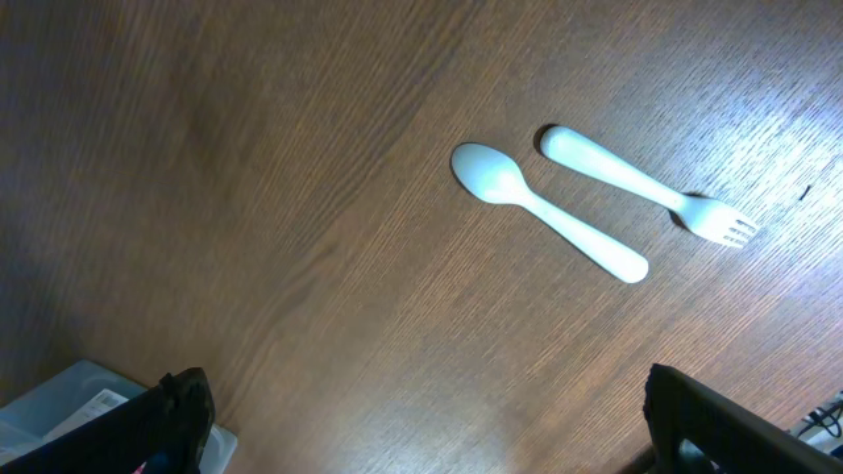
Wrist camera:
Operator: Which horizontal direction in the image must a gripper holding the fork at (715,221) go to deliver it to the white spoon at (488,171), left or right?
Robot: left
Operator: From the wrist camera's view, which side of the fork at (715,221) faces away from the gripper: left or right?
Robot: right
